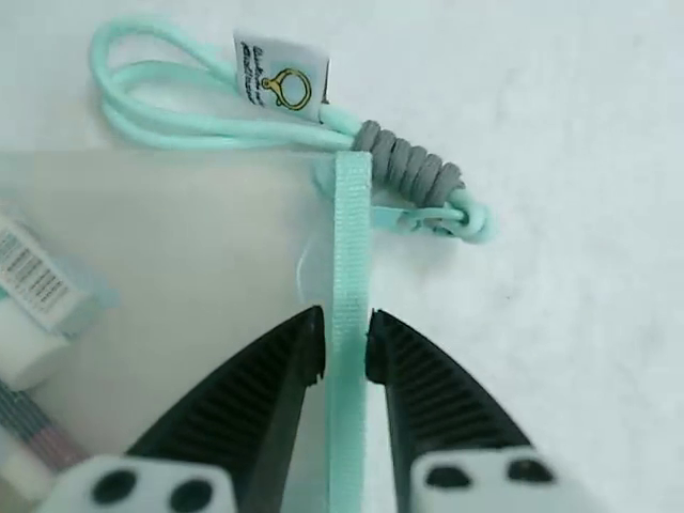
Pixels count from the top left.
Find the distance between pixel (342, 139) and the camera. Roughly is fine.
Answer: Roughly 15 centimeters from the viewpoint.
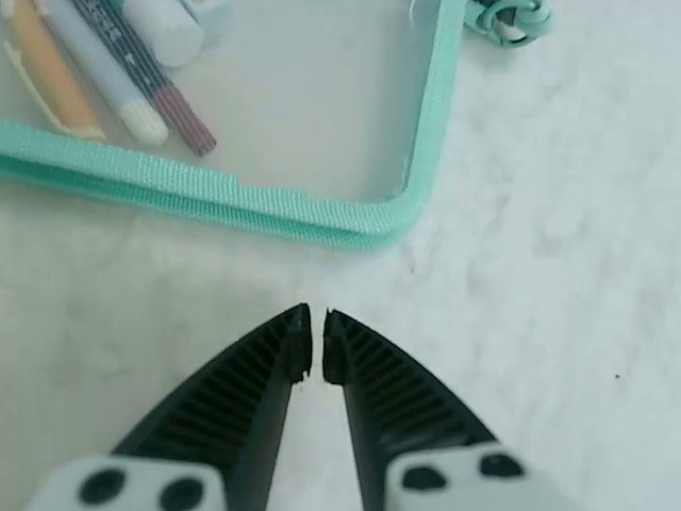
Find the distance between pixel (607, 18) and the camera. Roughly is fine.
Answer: Roughly 20 centimeters from the viewpoint.
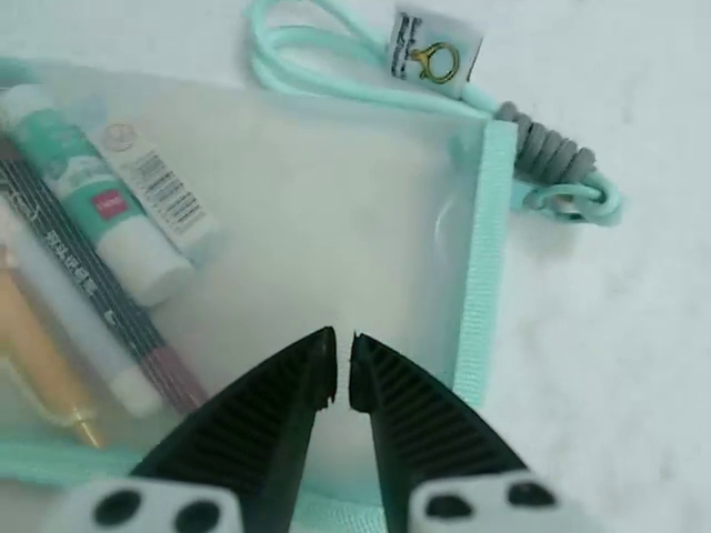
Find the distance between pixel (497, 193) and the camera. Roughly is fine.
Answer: Roughly 15 centimeters from the viewpoint.
